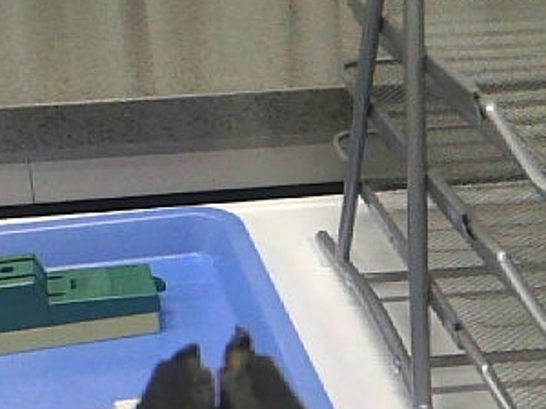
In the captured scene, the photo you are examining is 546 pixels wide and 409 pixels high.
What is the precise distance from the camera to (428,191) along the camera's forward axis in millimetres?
453

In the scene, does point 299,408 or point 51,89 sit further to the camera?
point 51,89

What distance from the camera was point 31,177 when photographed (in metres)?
0.709

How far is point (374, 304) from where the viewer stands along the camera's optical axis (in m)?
0.551

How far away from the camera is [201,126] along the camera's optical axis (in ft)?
2.329

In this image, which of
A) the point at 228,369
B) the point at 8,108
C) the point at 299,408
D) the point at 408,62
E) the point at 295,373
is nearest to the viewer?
the point at 299,408

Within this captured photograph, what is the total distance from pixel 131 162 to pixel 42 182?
0.074 meters

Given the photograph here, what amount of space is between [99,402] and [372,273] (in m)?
0.205

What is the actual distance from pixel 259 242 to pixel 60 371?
20.8 centimetres

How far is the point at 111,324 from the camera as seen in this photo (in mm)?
546

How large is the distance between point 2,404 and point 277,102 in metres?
0.330

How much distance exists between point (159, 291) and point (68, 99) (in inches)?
8.18

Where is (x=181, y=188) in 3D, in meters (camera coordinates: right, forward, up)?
(-0.077, 0.738, 0.014)

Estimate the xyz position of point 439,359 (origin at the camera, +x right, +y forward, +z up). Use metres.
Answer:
(0.093, 0.507, -0.087)

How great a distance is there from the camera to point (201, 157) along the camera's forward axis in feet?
2.380

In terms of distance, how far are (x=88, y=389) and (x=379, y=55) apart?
0.265m

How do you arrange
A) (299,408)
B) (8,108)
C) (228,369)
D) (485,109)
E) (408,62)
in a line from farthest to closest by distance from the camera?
1. (8,108)
2. (408,62)
3. (485,109)
4. (228,369)
5. (299,408)

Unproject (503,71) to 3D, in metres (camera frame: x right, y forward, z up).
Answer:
(0.129, 0.516, 0.075)

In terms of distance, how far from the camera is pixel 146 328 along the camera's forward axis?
1.816 ft

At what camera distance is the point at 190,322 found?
56.9 cm

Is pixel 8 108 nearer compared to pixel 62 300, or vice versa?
pixel 62 300

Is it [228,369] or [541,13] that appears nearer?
[228,369]

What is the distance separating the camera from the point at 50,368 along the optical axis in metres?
0.522
